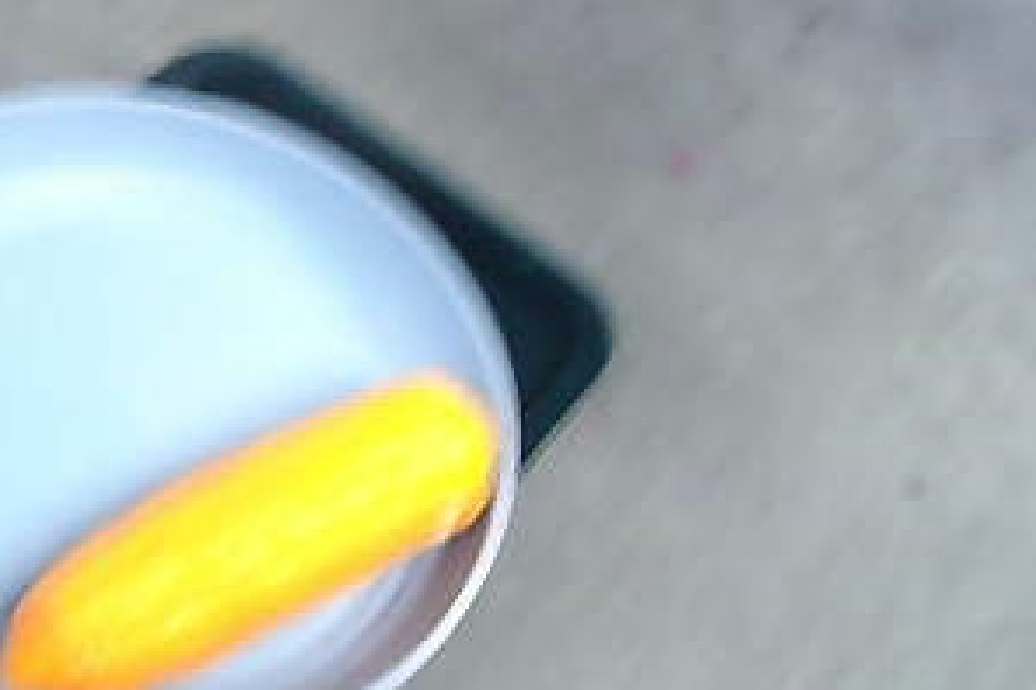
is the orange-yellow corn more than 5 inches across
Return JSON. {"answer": false}
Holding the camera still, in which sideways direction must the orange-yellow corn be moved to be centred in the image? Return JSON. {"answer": "right"}
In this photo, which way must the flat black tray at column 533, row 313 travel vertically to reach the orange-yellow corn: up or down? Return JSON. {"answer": "down"}
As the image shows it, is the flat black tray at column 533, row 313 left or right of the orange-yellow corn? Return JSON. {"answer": "right"}
